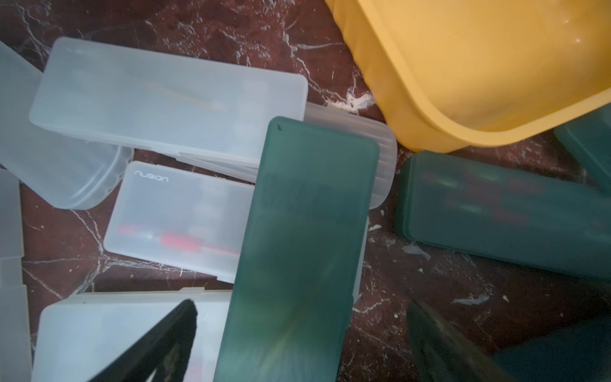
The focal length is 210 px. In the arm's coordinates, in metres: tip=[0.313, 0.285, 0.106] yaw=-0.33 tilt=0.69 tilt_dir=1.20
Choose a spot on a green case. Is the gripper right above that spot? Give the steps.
Green case: pixel (291, 297)
Going straight down, the gripper lands at: (299, 293)
Gap right in the image ≈ -0.004 m
Gap up in the image ≈ -0.003 m
Image right, in the arm's axes = (cos(yaw), sin(yaw)) = (cos(-0.33), sin(-0.33)) = (0.946, -0.324)
Image up, in the arm's axes = (-sin(yaw), cos(yaw)) = (0.324, 0.946)
Move = gap right × image right + gap up × image up = -0.004 × (0.946, -0.324) + (-0.003) × (0.324, 0.946) = (-0.005, -0.002) m
Target = tip + move = (0.313, 0.285) + (-0.005, -0.002) = (0.308, 0.283) m
Length of the move = √((-0.005)² + (-0.002)²) = 0.005 m
Lined up (within 0.02 m)? 0.005 < 0.02, so yes
